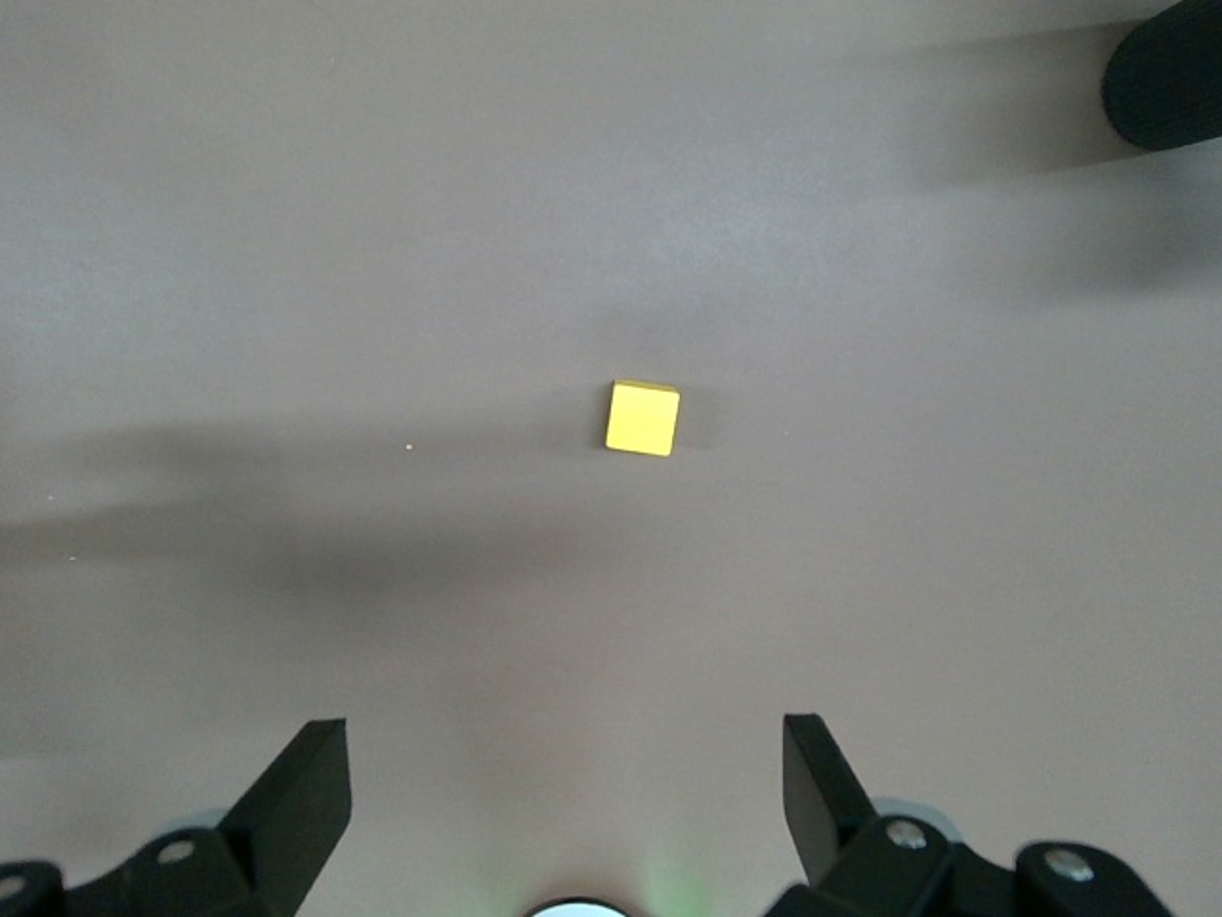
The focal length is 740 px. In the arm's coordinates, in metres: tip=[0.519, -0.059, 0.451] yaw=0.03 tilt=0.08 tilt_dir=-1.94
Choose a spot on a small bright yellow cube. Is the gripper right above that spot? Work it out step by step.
Small bright yellow cube: pixel (642, 405)
Spot straight below the gripper: (612, 439)
Offset right in the picture ≈ 0.023 m
Offset up in the picture ≈ 0.025 m
Picture right, in the arm's axes = (cos(yaw), sin(yaw)) = (cos(0.03), sin(0.03)) = (1.000, 0.030)
Picture up, in the arm's axes = (-sin(yaw), cos(yaw)) = (-0.030, 1.000)
Move = offset right × picture right + offset up × picture up = 0.023 × (1.000, 0.030) + 0.025 × (-0.030, 1.000) = (0.022, 0.026) m
Target = tip + move = (0.519, -0.059) + (0.022, 0.026) = (0.541, -0.033) m
Length of the move = √(0.022² + 0.026²) = 0.034 m
Lined up (within 0.02 m)? 0.034 ≥ 0.02, so no
